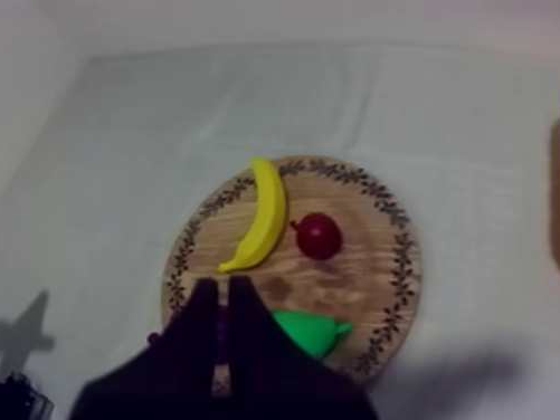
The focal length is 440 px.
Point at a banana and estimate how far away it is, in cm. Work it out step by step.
Pixel: (259, 241)
Edge pixels: (244, 268), (275, 168)
Size in pixels = sqrt((275 - 244)^2 + (268 - 168)^2) = 105 px
Physical size: about 12.3 cm
Distance = focal length * physical size / size in pixels = 440 * 12.3 / 105 = 51.5 cm
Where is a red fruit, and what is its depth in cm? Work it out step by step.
Pixel: (319, 234)
Edge pixels: (308, 215), (327, 258)
Size in pixels = sqrt((327 - 308)^2 + (258 - 215)^2) = 47 px
Physical size: about 5.0 cm
Distance = focal length * physical size / size in pixels = 440 * 5.0 / 47 = 46.8 cm
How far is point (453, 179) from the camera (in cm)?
44.5
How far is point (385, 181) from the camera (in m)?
0.48
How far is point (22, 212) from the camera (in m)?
0.77
